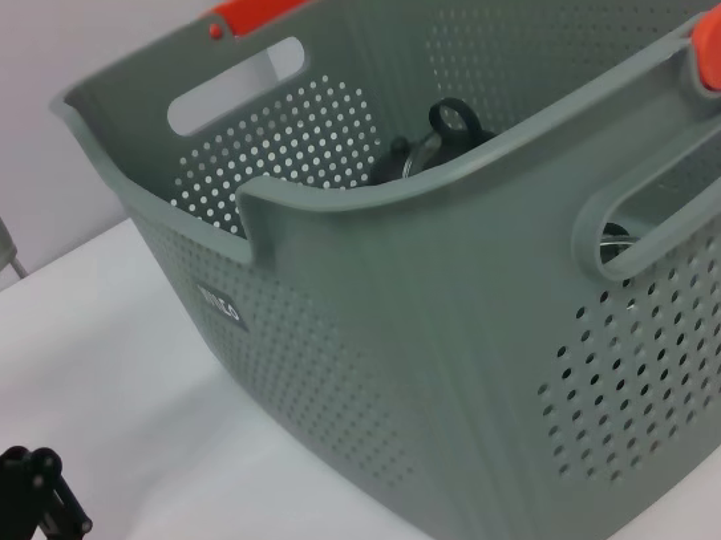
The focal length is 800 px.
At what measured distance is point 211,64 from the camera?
52.3 centimetres

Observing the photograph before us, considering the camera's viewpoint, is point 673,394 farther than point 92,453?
No

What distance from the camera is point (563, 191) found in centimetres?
23.3

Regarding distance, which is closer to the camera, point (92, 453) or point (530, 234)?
point (530, 234)

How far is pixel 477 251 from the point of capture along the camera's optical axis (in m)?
0.228

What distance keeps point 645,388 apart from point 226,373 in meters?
0.299

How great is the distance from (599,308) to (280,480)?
227mm

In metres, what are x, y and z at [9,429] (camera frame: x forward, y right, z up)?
(0.562, -0.245, -0.112)

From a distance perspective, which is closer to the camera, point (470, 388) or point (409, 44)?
point (470, 388)

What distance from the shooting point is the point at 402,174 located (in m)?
0.539

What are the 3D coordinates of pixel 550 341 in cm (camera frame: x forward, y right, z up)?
(25.7, 6.0, -2.3)

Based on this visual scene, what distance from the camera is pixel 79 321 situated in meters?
0.659

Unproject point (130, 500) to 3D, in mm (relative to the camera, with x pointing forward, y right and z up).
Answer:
(455, -130, -131)

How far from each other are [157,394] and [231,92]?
1.310ft

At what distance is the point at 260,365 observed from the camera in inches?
15.37

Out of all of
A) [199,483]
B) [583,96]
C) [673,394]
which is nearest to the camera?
[583,96]

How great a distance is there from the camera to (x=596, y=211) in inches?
9.42

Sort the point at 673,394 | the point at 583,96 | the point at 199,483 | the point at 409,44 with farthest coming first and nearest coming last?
the point at 409,44 > the point at 199,483 > the point at 673,394 > the point at 583,96

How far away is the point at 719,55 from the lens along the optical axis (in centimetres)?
23.8

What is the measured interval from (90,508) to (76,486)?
0.093 ft

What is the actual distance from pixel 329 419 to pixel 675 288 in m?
0.151

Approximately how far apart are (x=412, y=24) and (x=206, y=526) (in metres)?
0.344

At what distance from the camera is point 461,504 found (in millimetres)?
297
